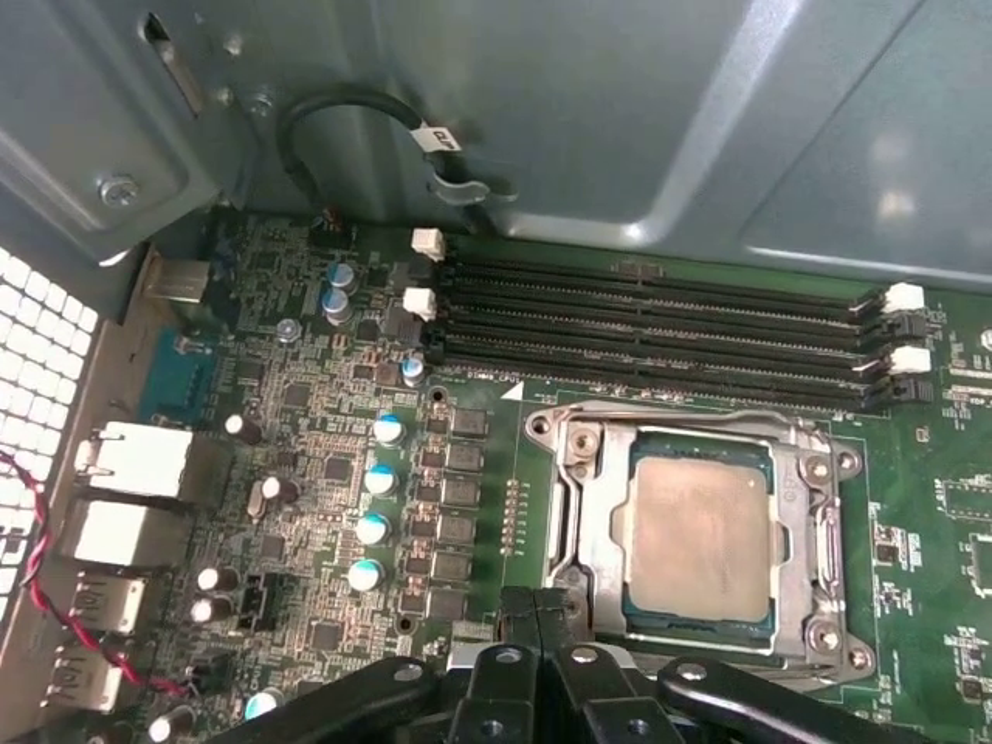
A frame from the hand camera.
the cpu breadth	4.4 cm
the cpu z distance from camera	17.1 cm
